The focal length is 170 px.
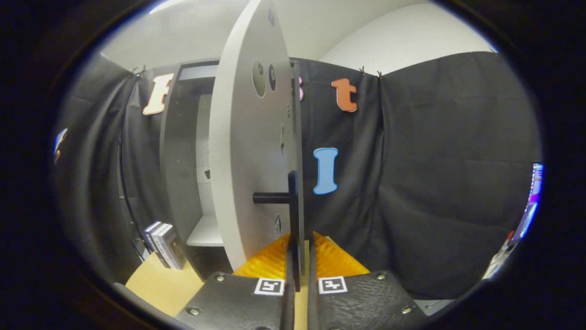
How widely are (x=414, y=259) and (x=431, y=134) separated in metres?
0.89

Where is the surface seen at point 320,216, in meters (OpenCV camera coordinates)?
(0.170, 0.375, 0.995)

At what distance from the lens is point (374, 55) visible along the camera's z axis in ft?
3.44

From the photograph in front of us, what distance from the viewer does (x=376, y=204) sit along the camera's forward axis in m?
1.07

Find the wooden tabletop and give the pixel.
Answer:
(159,285)

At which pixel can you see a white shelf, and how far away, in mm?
[205, 231], 457 mm

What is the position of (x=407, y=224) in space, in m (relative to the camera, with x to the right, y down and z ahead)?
(0.714, 0.428, 0.804)

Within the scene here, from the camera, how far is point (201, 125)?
0.63 m

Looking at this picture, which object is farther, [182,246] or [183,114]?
[183,114]

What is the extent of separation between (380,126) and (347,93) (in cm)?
35.5

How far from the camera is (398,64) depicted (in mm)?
840

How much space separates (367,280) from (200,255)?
2.026 feet

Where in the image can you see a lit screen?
(531, 203)

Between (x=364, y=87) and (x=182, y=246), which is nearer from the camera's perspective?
(x=182, y=246)

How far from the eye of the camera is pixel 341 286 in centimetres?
5.8

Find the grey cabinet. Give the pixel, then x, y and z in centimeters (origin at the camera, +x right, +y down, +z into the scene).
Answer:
(180,157), at (-37.3, -2.9, 45.9)

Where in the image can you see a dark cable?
[126,193]

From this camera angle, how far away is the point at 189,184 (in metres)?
0.53

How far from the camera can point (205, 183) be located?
0.63 m

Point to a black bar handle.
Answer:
(293,203)

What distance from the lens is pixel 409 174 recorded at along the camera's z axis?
2.739ft

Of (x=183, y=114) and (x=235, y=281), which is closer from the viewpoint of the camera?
(x=235, y=281)

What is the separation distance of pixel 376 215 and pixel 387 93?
40.73 inches
